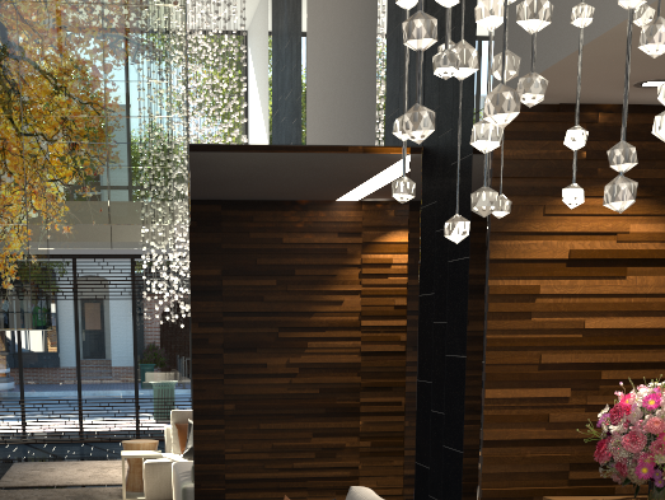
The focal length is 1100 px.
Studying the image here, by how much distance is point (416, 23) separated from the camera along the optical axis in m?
1.23

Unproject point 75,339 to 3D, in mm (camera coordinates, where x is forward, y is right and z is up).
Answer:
(7157, -1660, -546)

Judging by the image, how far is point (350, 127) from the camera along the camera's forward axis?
7.59 metres

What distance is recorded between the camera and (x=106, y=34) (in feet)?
21.1

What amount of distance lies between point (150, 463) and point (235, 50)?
265cm

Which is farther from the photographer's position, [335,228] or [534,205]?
[335,228]

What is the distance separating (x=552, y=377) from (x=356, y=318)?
171 inches

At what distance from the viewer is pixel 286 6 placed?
7563 millimetres

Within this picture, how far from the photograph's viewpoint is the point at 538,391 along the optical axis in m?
6.26

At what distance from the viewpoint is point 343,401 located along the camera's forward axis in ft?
34.2

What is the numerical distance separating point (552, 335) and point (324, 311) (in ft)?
14.2

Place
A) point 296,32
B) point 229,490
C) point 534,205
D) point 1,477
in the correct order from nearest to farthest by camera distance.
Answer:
point 534,205 < point 1,477 < point 296,32 < point 229,490

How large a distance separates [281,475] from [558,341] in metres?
4.58

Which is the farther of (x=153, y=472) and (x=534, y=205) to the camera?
(x=153, y=472)

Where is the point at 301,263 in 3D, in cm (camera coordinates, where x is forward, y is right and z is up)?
(1043, -28, -13)

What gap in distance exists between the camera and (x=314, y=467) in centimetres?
1032

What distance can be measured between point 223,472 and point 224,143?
3.84m

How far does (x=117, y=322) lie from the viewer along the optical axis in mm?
7217

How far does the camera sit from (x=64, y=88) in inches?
250

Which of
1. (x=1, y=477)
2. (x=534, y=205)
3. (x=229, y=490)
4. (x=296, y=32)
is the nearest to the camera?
(x=534, y=205)

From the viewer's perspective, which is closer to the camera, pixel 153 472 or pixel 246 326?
pixel 153 472

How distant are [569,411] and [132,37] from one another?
124 inches

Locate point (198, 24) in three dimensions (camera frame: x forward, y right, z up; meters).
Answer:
(7.45, -0.84, 1.34)
